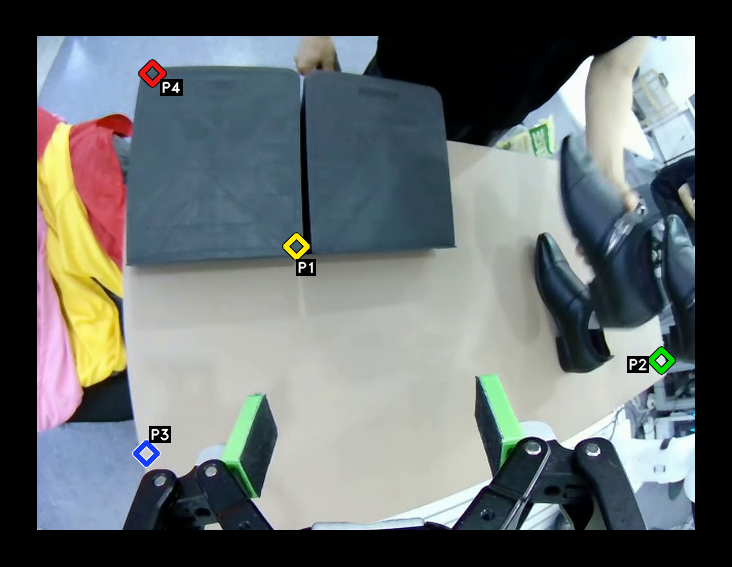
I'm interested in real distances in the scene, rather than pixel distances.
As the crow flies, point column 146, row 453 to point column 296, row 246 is 0.32 m.
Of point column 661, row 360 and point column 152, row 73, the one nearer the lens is point column 152, row 73.
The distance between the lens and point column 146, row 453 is 0.37 m.
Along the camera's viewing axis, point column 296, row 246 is 0.44 m out.
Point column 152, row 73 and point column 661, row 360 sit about 1.27 m from each other.
